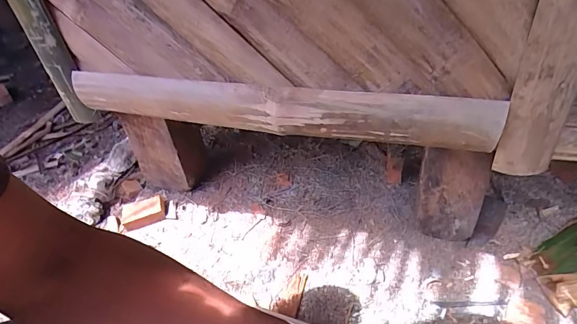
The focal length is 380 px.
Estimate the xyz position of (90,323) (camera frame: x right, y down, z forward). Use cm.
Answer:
(-13.0, 10.7, 24.8)

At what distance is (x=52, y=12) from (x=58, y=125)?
842 mm

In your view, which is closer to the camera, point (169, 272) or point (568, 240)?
point (169, 272)

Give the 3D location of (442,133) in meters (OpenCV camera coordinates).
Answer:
(0.209, -0.039, 0.513)

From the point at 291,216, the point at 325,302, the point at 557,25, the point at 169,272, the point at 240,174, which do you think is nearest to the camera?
the point at 169,272

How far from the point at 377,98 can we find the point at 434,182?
0.235 m

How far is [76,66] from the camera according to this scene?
2.204ft

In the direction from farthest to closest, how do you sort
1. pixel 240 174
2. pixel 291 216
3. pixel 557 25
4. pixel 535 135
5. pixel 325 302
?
1. pixel 240 174
2. pixel 291 216
3. pixel 325 302
4. pixel 535 135
5. pixel 557 25

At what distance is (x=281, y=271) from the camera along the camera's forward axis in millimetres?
715

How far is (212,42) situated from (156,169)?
16.45 inches

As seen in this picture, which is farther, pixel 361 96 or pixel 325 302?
pixel 325 302

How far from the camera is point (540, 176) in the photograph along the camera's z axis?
901 millimetres

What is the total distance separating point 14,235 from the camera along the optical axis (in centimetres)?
24.2

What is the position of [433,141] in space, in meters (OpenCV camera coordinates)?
(0.205, -0.029, 0.534)

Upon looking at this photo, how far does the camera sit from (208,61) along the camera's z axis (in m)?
0.591

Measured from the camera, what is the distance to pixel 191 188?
90.0 cm

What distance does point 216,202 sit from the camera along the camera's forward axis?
0.891 m

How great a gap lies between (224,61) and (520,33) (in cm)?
39.3

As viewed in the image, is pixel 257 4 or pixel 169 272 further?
pixel 257 4

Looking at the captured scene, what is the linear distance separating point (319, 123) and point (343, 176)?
370mm

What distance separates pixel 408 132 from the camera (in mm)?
528

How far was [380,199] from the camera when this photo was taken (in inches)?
33.41

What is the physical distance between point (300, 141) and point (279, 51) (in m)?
0.476
